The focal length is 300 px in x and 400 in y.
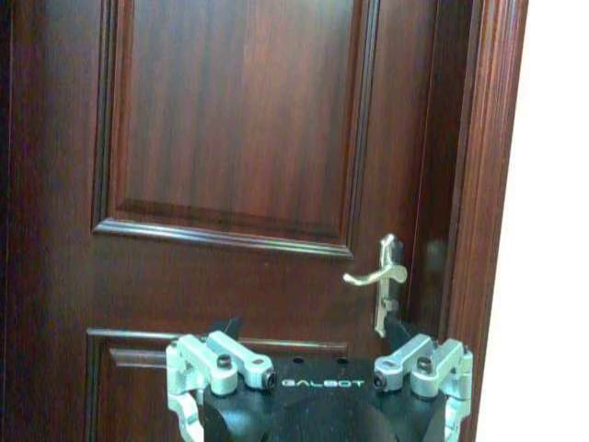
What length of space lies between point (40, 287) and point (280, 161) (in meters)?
0.396

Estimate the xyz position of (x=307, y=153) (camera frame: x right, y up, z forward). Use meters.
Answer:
(0.016, 0.092, 0.517)

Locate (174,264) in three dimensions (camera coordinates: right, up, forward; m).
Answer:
(-0.202, -0.049, 0.488)

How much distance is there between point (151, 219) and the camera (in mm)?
480

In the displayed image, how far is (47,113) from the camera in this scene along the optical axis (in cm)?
44.3

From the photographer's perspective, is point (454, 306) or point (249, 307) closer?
point (454, 306)

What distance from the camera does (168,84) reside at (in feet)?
1.550

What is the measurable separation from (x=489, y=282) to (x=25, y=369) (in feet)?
2.348

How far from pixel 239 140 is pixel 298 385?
412 mm

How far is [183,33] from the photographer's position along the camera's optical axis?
0.472m

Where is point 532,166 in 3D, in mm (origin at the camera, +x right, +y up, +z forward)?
(381, 71, 487)

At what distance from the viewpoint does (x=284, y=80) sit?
0.504m

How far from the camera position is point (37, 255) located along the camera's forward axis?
452 millimetres

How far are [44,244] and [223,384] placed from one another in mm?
485

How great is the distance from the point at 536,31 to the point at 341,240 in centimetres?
39.3

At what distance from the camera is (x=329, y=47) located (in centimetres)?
51.3

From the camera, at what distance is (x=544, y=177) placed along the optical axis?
49.2 cm

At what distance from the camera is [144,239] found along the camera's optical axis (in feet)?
1.569

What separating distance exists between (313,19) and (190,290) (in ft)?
1.303
